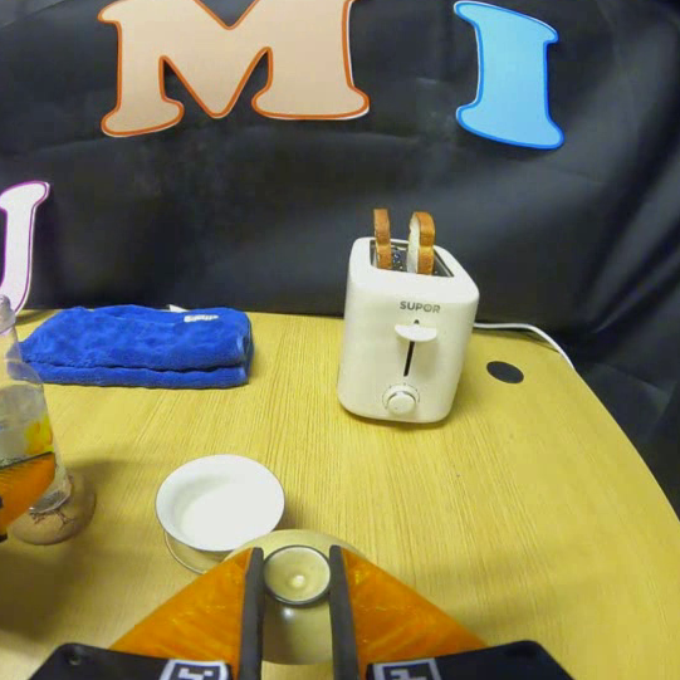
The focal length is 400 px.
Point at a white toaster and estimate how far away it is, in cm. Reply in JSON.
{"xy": [410, 308], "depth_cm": 34.1}
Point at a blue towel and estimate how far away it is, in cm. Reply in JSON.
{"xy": [102, 346], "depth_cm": 50.0}
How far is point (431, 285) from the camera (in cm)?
34.7
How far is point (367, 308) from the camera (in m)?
0.357
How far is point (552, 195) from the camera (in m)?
0.435
